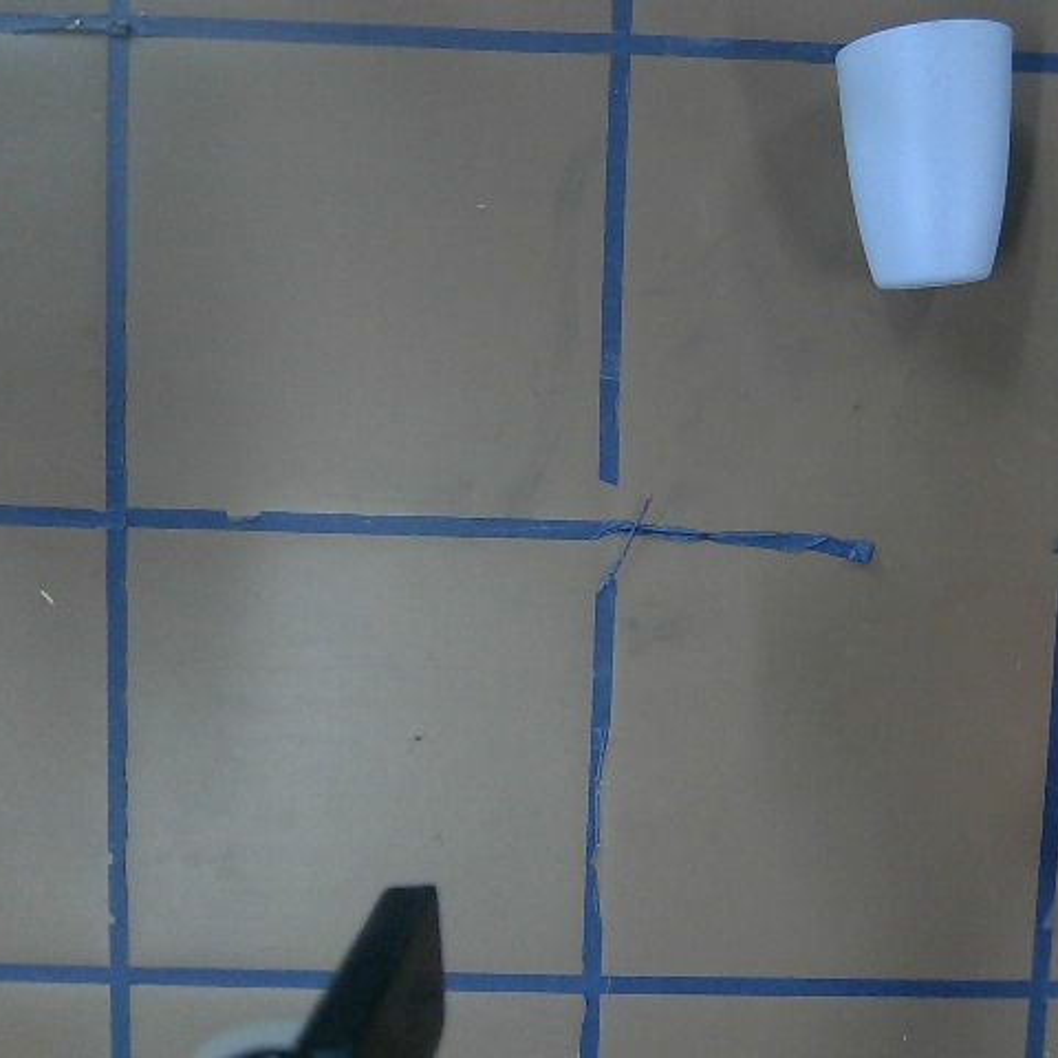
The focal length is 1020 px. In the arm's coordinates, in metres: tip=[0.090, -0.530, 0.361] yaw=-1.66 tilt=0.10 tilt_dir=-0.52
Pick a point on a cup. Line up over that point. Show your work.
Cup: at (926, 87)
Going straight down, the gripper lands at: (676, 636)
Offset right in the picture ≈ 0.111 m
Offset up in the picture ≈ 0.244 m
Picture right, in the arm's axes = (cos(yaw), sin(yaw)) = (cos(-1.66), sin(-1.66)) = (-0.089, -0.996)
Picture up, in the arm's axes = (-sin(yaw), cos(yaw)) = (0.996, -0.089)
Move = offset right · picture right + offset up · picture up = 0.111 · (-0.089, -0.996) + 0.244 · (0.996, -0.089) = (0.233, -0.132) m
New position = tip + move = (0.090, -0.530) + (0.233, -0.132) = (0.323, -0.662) m
Distance to move = √(0.233² + (-0.132)²) = 0.268 m
Already lined up (within 0.02 m)? 0.268 ≥ 0.02, so no
